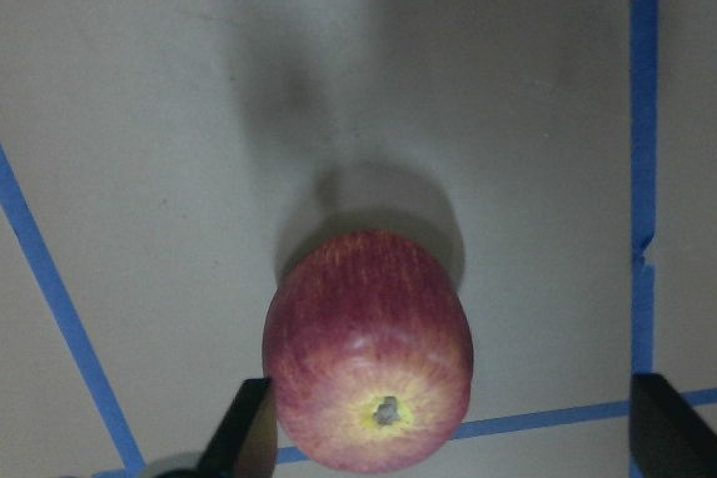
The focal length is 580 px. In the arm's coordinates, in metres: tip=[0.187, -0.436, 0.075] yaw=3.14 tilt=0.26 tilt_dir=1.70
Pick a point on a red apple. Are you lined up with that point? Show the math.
Red apple: at (368, 352)
Where the gripper would land: (439, 326)
Error right in the picture ≈ -0.023 m
Error up in the picture ≈ -0.003 m
Picture right, in the arm's axes = (cos(yaw), sin(yaw)) = (cos(3.14), sin(3.14)) = (-1.000, 0.002)
Picture up, in the arm's axes = (-sin(yaw), cos(yaw)) = (-0.002, -1.000)
Move = error right × picture right + error up × picture up = -0.023 × (-1.000, 0.002) + (-0.003) × (-0.002, -1.000) = (0.023, 0.003) m
Target = tip + move = (0.187, -0.436) + (0.023, 0.003) = (0.210, -0.433) m
Length of the move = √(0.023² + 0.003²) = 0.023 m
Lined up (within 0.02 m)? 0.023 ≥ 0.02, so no
